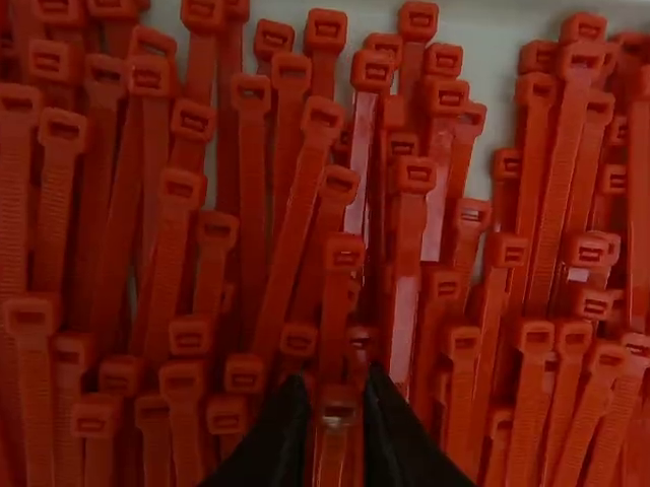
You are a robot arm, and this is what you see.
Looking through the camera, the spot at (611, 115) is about 103 mm away.
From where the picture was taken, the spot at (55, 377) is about 87 mm away.
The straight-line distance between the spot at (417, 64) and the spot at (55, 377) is 113 mm.
